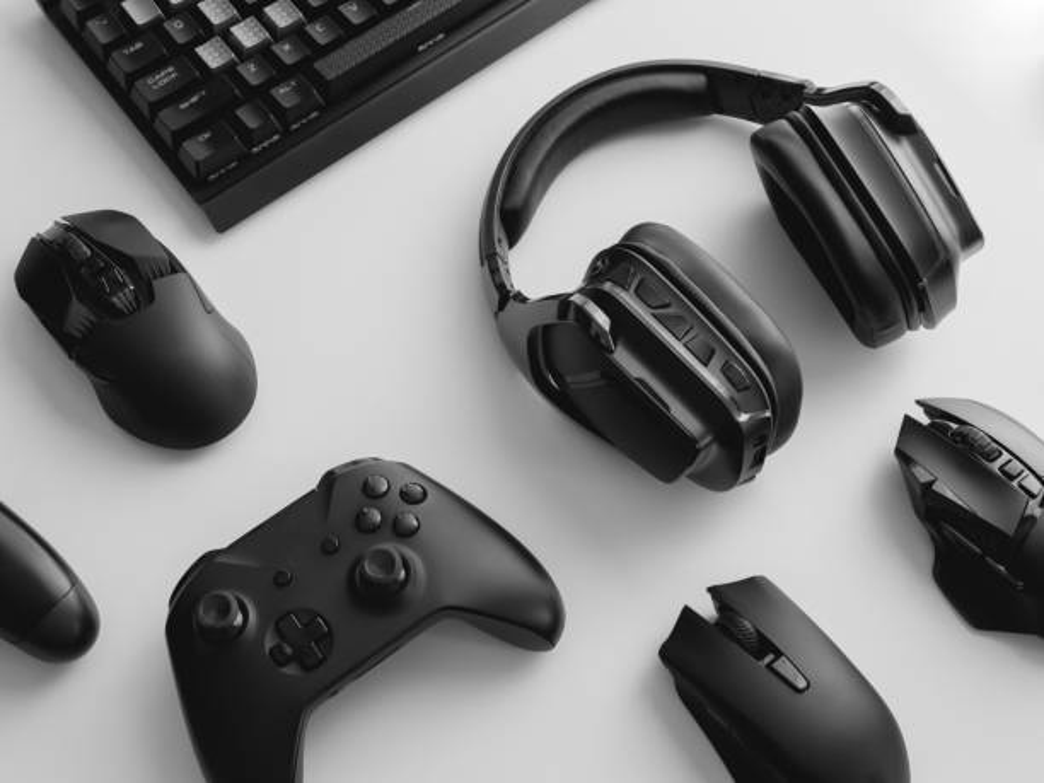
the headphone headband vs the over-ear headphone closest: over-ear headphone
the headphone ear cup seen at (831, 229) depth (mm): 707
the gaming mouse seen at (139, 330) observed depth (mm): 679
range to the keyboard key seen at (195, 110) (mm): 726
distance from the gaming mouse seen at (139, 330) to the headphone headband seen at (637, 111) (mm): 249
